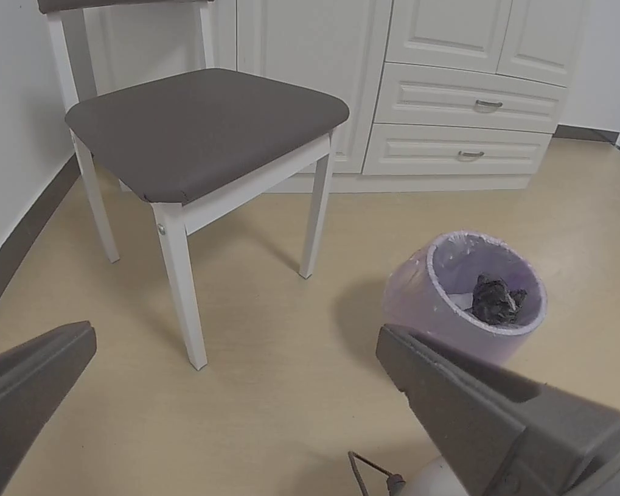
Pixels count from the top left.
Please compare the spot at (458, 56) and the spot at (457, 141) and say which is nearer to the camera.
=> the spot at (458, 56)
Let me know whether the spot at (315, 291) is farther from the camera than 100 cm. (Y/N)
=> N
What is the depth value of the spot at (199, 60), in cm?
=> 65.3 cm
Distance, the spot at (199, 60) to the spot at (376, 206), in cm?
=> 70.4 cm
The spot at (457, 141) and the spot at (445, 116): distance, in cm?
=> 11.7 cm
Need to know the nearer one: the spot at (484, 191) or the spot at (445, 116).
=> the spot at (445, 116)
how far the spot at (315, 291) from the spot at (458, 56)
Give it in cm.
=> 76.4 cm
